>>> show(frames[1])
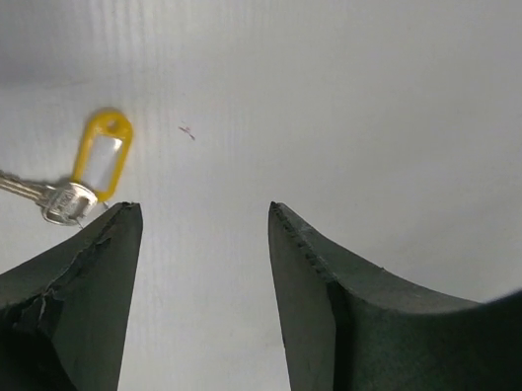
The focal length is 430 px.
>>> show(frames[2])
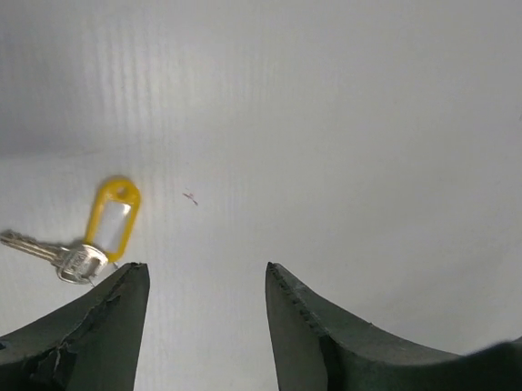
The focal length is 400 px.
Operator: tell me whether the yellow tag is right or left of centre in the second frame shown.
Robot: left
